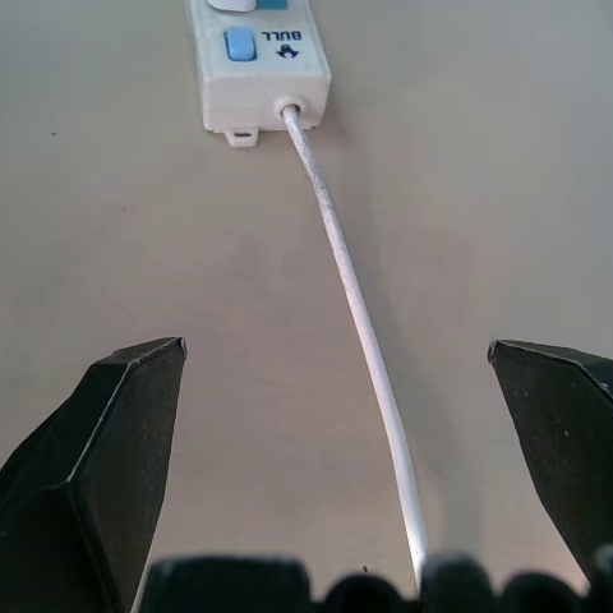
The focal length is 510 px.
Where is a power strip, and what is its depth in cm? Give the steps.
Pixel: (258, 50)
Opposite edges: (198, 76), (326, 60)
Apparent size = sqrt((326 - 198)^2 + (76 - 60)^2) = 129 px
Actual size: about 5.5 cm
Depth = focal length * actual size / apparent size = 510 * 5.5 / 129 = 21.7 cm
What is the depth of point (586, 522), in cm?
7.3
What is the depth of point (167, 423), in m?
0.093
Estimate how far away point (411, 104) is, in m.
0.260
